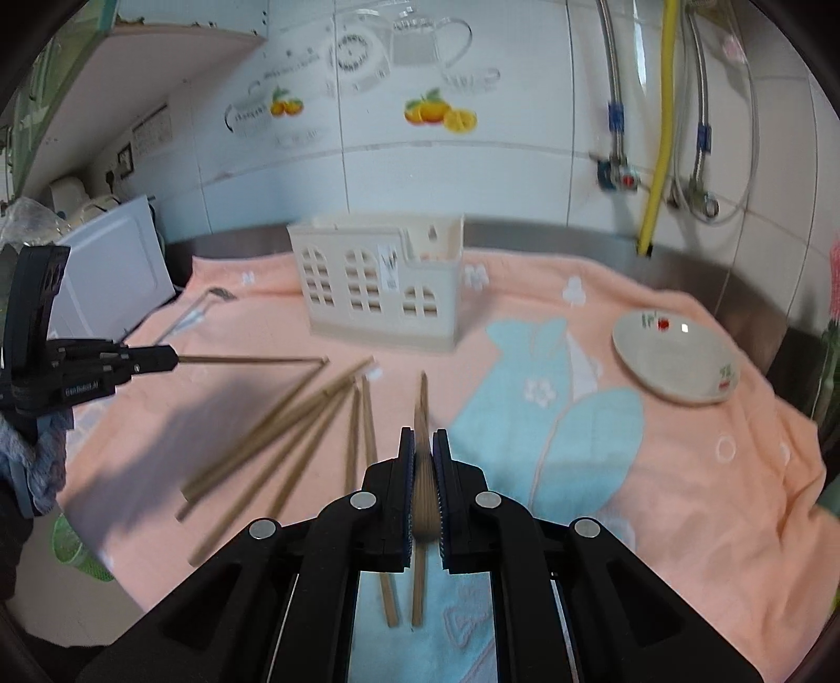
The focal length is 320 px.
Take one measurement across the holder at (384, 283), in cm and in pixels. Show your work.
Real size ≈ 15.0 cm
Opposite edges: (371, 340), (376, 213)
Size in the image = √((376 − 371)² + (340 − 213)²) = 127 px
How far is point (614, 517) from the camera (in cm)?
19.0
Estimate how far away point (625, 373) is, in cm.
31.8
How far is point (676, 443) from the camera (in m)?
0.226
